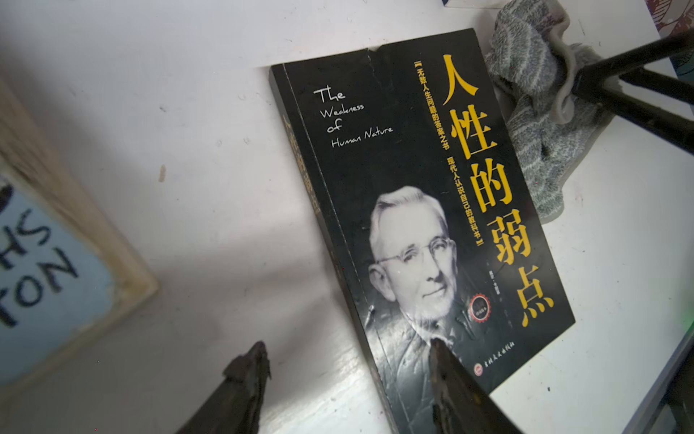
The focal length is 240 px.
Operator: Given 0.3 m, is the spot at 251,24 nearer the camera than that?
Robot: Yes.
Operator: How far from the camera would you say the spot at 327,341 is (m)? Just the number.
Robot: 0.136
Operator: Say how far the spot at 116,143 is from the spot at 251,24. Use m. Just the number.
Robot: 0.097
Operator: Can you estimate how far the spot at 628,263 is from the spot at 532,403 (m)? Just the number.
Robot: 0.182
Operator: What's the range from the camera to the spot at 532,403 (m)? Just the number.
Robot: 0.177
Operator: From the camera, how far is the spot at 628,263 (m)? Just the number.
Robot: 0.244
